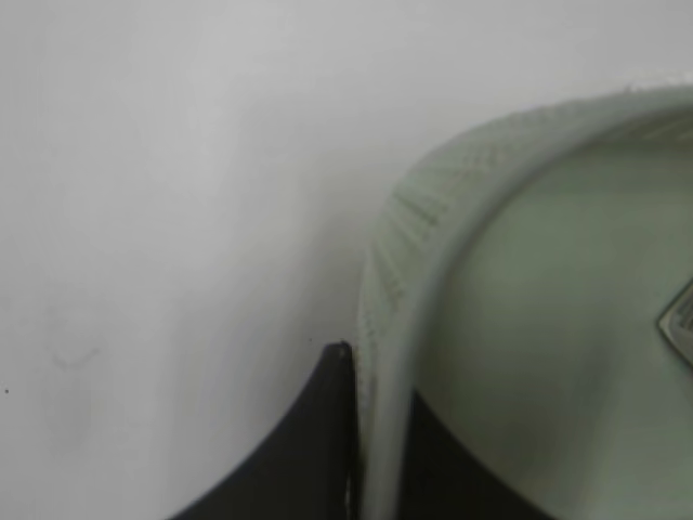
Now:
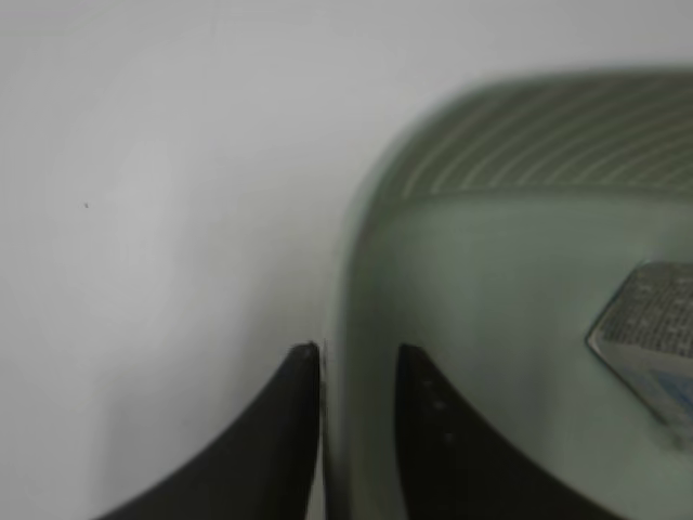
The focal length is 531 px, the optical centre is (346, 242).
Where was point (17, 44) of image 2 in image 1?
out of view
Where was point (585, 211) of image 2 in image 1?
out of view
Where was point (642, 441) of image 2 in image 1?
out of view
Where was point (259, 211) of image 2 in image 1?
out of view
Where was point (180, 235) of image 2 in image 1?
out of view
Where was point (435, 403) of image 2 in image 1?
on the gripper
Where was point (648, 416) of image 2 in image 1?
out of view
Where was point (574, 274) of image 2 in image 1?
out of view
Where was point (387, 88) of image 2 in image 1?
out of view
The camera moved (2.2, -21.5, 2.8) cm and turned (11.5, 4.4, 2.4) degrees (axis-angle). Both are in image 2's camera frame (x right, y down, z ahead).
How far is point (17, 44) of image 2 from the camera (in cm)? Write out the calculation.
Same point in image 1: out of view, so can't triangulate
Depth by eye ≈ 16.3 cm
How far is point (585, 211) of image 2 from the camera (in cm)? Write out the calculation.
Same point in image 1: out of view, so can't triangulate
Depth by eye ≈ 19.4 cm
